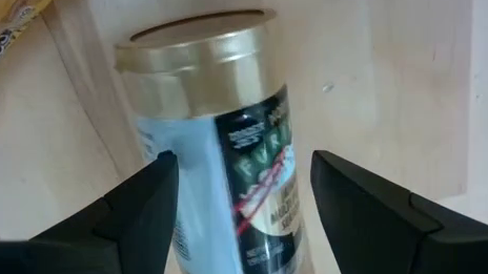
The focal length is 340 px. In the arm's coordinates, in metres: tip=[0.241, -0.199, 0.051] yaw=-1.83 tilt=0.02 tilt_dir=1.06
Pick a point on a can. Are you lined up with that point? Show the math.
Can: at (212, 187)
Spot straight below the gripper: (251, 164)
Error right in the image ≈ -0.013 m
Error up in the image ≈ -0.007 m
Image right, in the arm's axes = (cos(yaw), sin(yaw)) = (cos(-1.83), sin(-1.83)) = (-0.256, -0.967)
Image up, in the arm's axes = (-sin(yaw), cos(yaw)) = (0.967, -0.256)
Move = error right × image right + error up × image up = -0.013 × (-0.256, -0.967) + (-0.007) × (0.967, -0.256) = (-0.003, 0.014) m
Target = tip + move = (0.241, -0.199) + (-0.003, 0.014) = (0.238, -0.185) m
Length of the move = √((-0.003)² + 0.014²) = 0.014 m
Lined up (within 0.02 m)? 0.014 < 0.02, so yes
